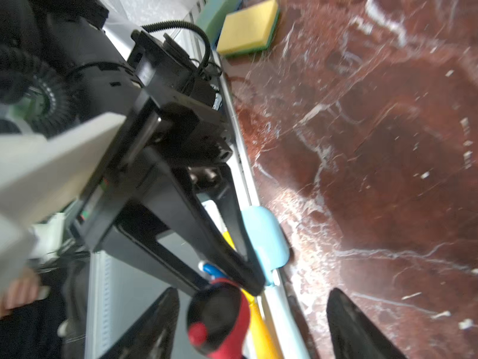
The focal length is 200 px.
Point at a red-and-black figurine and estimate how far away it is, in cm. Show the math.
Pixel: (216, 316)
Opposite edges: (186, 317), (250, 317)
Span in pixels = 250 - 186 = 64 px
True span ≈ 2.7 cm
Depth = focal length * true span / span in pixels = 200 * 2.7 / 64 = 8.4 cm
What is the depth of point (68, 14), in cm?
13.6
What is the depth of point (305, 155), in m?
0.270
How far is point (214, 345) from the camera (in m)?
0.080
